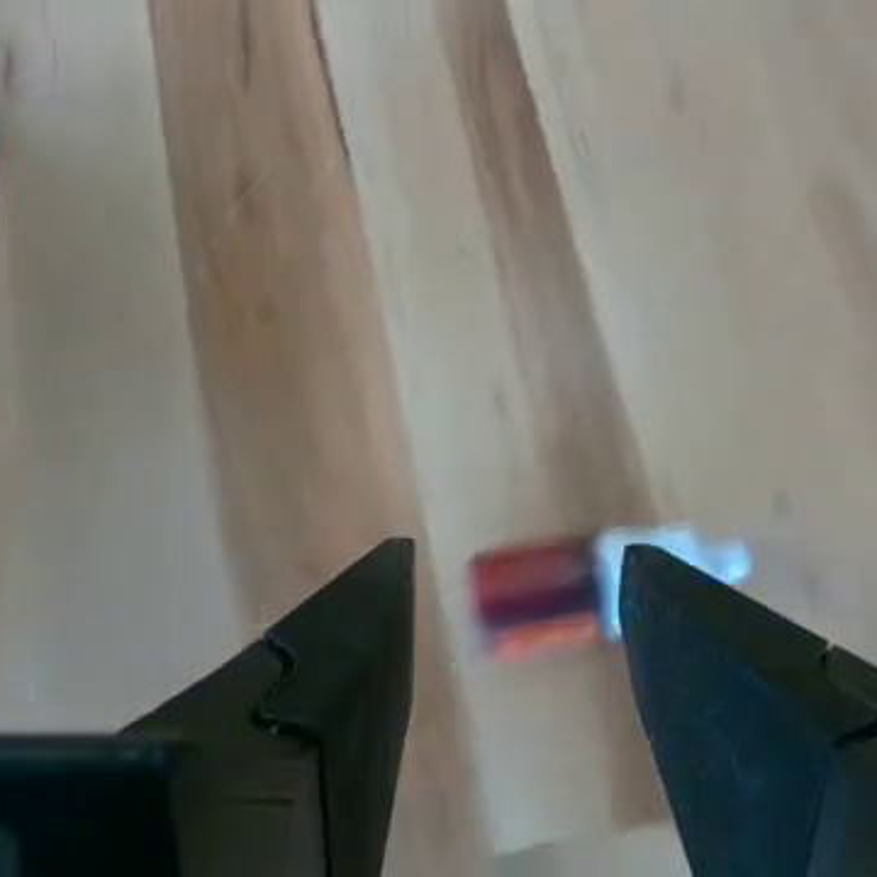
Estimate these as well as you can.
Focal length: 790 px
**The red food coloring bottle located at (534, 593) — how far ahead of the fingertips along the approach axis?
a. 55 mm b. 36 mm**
b.

